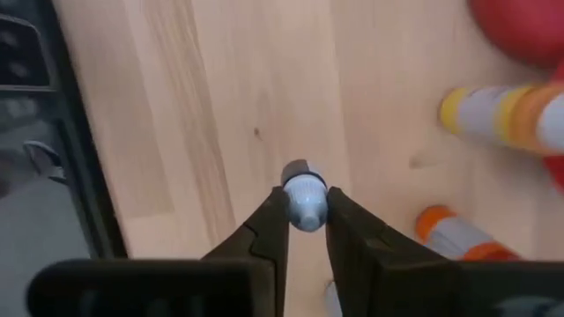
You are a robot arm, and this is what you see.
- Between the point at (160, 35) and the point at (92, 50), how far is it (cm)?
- 5.1 cm
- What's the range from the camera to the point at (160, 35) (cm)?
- Maybe 19.7 cm.
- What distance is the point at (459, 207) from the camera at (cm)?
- The camera is 22.1 cm from the point at (459, 207).
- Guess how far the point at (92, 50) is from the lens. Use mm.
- The camera is 199 mm from the point at (92, 50).
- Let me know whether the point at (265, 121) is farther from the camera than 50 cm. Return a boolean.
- False
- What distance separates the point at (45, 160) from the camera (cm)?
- Around 21.3 cm.
